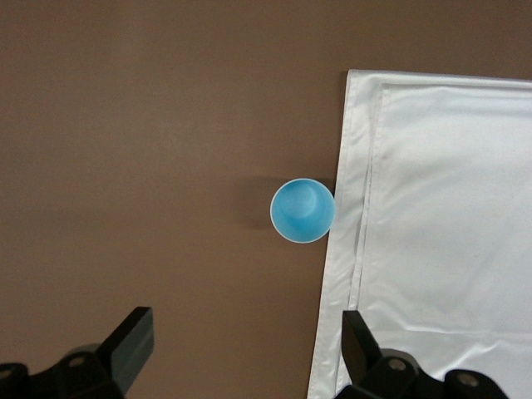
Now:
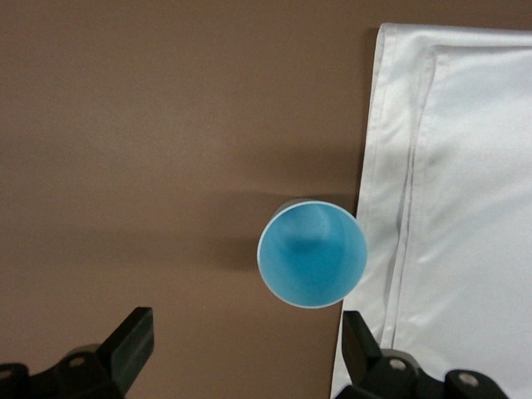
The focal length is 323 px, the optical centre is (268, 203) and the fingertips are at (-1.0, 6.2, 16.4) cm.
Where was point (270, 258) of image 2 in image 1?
[278, 217]
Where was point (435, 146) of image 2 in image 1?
[386, 147]
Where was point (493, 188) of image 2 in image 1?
[426, 174]
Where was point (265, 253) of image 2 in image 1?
[275, 213]
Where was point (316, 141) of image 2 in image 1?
[308, 143]
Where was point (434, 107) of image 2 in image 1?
[384, 122]
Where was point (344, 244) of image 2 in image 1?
[325, 209]
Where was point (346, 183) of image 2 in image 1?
[328, 170]
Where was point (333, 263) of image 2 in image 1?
[319, 223]
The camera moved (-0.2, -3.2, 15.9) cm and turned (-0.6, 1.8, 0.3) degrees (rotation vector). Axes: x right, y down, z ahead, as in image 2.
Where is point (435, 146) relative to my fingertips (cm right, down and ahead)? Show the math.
Match in image 1: (386, 147)
Lens distortion: small
With the camera's turn undone = (386, 147) rotated by (0.6, -1.8, -0.3) degrees = (375, 144)
Disparity in x = 375 - 435 = -60 px
Pixels from centre = 375 - 268 = 107 px
Depth = (focal length * move right - pixels from centre * move ahead) / disparity = (323 * (-0.2) - 107 * 15.9) / (-60) = (-64.6 - 1701.3) / (-60) = -1765.9 / (-60) = 29.4 cm
Right of the camera = (x - centre x) * depth / focal length = (435 - 268) * 29.4 / 323 = 15.2 cm
Down from the camera = (y - centre y) * depth / focal length = (146 - 203) * 29.4 / 323 = -5.2 cm
From the fingertips = (right, down, depth) - fingertips = (15.2, -5.2, 29.4) - (-1.0, 6.2, 16.4) = (16.2, -11.4, 13.0) cm
Between the fingers? no
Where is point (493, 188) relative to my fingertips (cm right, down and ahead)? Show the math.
Match in image 1: (426, 174)
Lens distortion: small
With the camera's turn undone = (426, 174) rotated by (0.6, -1.8, -0.3) degrees = (414, 170)
Disparity in x = 414 - 493 = -79 px
Pixels from centre = 414 - 268 = 146 px
Depth = (focal length * move right - pixels from centre * move ahead) / disparity = (323 * (-0.2) - 146 * 15.9) / (-79) = (-64.6 - 2321.4) / (-79) = -2386 / (-79) = 30.2 cm
Right of the camera: about 21.3 cm
Down from the camera: about -1.4 cm
From the fingertips = (right, down, depth) - fingertips = (21.3, -1.4, 30.2) - (-1.0, 6.2, 16.4) = (22.3, -7.6, 13.8) cm
Between the fingers? no
